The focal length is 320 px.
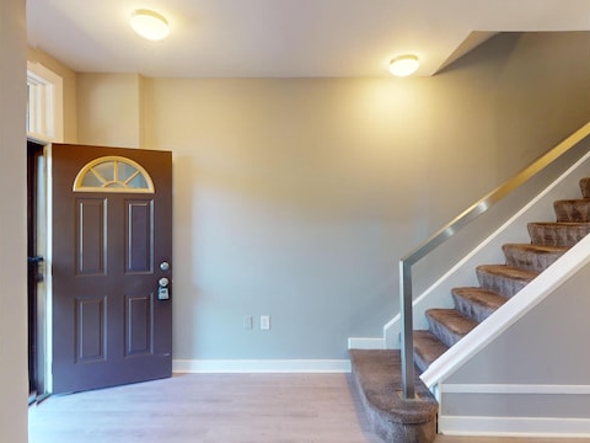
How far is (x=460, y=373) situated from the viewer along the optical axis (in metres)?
1.93

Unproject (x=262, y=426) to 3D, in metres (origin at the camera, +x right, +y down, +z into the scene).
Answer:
(-0.21, 1.31, 2.03)

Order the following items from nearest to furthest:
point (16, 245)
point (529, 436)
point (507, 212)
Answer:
1. point (16, 245)
2. point (529, 436)
3. point (507, 212)

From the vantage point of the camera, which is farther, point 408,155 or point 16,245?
point 408,155

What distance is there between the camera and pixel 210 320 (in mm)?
2806

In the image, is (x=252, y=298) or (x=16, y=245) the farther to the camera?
(x=252, y=298)

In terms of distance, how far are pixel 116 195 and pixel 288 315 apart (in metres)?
1.74

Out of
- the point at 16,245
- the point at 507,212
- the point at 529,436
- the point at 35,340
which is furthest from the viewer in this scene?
the point at 507,212

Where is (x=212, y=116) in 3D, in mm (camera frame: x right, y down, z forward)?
(-734, -929, 2812)

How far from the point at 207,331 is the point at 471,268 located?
235cm

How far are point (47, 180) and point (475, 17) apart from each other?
10.3 ft

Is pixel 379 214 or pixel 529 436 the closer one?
pixel 529 436

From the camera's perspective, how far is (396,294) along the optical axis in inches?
110

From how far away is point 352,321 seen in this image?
2807mm

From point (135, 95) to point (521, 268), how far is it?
3.40 meters

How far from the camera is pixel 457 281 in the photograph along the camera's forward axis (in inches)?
108

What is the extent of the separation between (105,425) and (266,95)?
2.72 m

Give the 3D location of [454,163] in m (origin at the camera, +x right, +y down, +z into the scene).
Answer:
(1.39, -0.51, 2.80)

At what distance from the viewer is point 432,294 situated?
9.06ft

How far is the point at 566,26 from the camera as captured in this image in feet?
6.68

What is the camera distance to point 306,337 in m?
2.81

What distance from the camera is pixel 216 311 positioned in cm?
281

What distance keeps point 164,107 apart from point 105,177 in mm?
795
